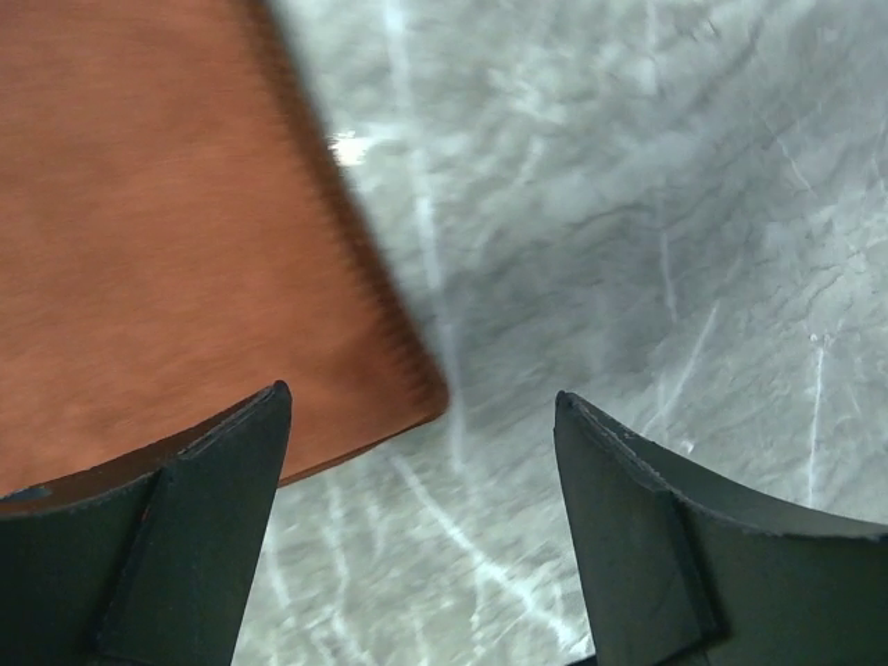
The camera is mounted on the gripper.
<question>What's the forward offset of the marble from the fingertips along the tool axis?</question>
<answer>Around 6.3 cm</answer>
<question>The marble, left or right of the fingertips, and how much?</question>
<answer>6.3 cm to the right</answer>
